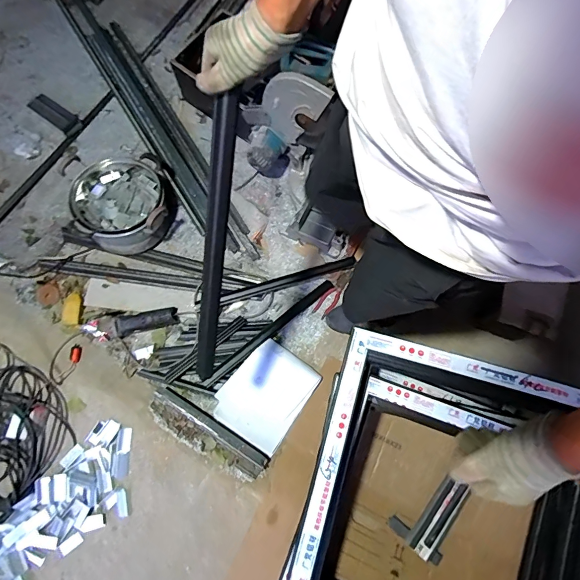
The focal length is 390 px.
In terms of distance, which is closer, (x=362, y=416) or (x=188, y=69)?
(x=362, y=416)

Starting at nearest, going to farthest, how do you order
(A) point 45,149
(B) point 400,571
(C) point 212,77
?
(C) point 212,77 < (B) point 400,571 < (A) point 45,149

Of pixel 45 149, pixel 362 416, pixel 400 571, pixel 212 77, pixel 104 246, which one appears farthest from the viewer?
pixel 45 149

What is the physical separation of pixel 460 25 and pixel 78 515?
1336 mm

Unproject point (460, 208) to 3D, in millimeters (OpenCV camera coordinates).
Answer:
(159, -75, 362)

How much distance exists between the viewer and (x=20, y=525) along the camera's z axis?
1.072 meters

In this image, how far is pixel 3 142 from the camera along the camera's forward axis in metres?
1.461

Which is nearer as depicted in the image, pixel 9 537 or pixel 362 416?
pixel 362 416

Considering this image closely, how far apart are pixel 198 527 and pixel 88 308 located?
746 mm

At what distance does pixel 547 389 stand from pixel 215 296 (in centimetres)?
72.5

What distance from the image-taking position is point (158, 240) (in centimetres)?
136.2

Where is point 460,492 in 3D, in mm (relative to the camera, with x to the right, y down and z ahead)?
(454, 540, 1036)

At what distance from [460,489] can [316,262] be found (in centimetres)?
77.6

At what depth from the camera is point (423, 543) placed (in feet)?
3.237

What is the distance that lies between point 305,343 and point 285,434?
0.939ft

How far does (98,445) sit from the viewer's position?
43.83 inches

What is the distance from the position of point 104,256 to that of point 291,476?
36.95 inches

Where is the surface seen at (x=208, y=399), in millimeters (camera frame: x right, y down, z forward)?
(-250, 335, 1191)

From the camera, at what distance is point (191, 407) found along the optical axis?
3.706ft

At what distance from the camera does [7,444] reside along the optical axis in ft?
3.579

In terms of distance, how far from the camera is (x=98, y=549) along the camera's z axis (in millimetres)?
1079

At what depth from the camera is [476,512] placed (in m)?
1.121

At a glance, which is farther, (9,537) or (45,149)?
(45,149)
